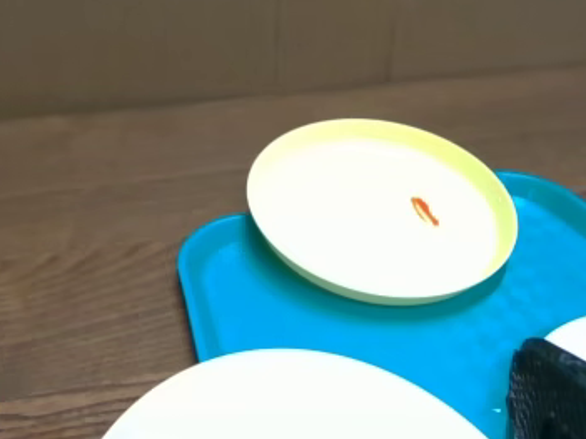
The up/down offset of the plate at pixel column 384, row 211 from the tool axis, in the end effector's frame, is 0.129 m down.
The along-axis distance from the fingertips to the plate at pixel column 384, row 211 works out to 0.273 m.
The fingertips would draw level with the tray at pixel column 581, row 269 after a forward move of 0.223 m.
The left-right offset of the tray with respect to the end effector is 0.223 m to the right.
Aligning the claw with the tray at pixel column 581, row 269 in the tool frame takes 0.223 m to the right and 0.145 m down.
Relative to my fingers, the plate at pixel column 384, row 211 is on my right.
